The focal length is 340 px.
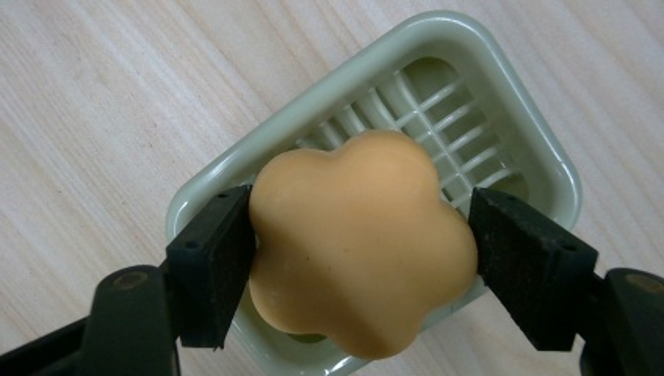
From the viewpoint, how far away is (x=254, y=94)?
136 mm

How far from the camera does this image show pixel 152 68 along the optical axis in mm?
137

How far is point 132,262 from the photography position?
0.490 ft

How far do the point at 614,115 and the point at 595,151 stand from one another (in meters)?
0.015

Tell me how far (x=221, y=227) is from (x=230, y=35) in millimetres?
93

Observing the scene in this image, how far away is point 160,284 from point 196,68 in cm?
10.1

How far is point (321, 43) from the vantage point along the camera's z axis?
13.2 cm

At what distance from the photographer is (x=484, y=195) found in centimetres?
8.7

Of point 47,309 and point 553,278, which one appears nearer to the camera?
point 553,278

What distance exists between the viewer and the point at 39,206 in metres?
0.148

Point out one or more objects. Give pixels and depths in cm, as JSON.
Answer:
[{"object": "slotted floor", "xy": [450, 118], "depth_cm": 11.8}]

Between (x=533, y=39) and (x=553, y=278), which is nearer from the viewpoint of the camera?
(x=553, y=278)

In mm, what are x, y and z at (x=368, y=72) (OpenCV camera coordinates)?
(11, -35, 105)

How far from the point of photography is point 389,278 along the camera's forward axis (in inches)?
2.91

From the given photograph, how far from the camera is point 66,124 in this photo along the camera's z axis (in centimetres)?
14.2

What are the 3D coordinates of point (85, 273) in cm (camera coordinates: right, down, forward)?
(-11.0, 3.8, 15.1)

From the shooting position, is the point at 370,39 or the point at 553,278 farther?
the point at 370,39
